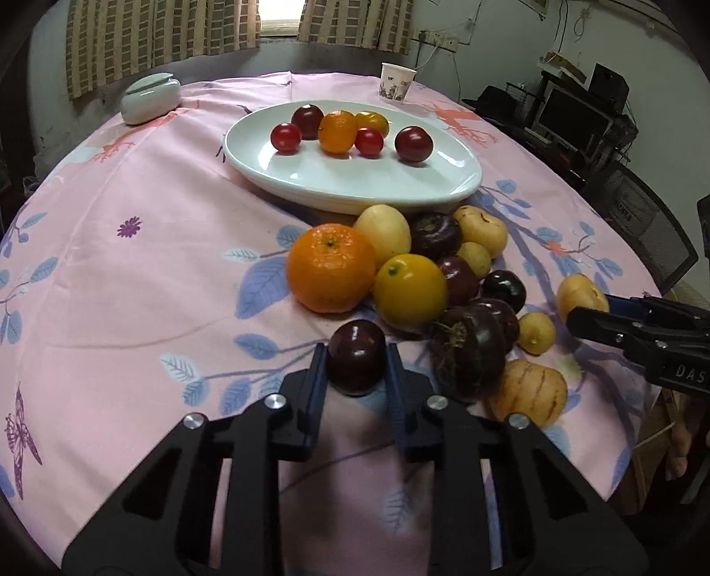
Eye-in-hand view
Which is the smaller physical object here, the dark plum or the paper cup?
dark plum

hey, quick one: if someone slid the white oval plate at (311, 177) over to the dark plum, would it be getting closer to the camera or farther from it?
closer

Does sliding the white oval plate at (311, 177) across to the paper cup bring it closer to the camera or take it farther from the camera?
farther

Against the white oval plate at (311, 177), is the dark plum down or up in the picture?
down

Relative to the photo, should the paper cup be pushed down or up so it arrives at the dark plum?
down

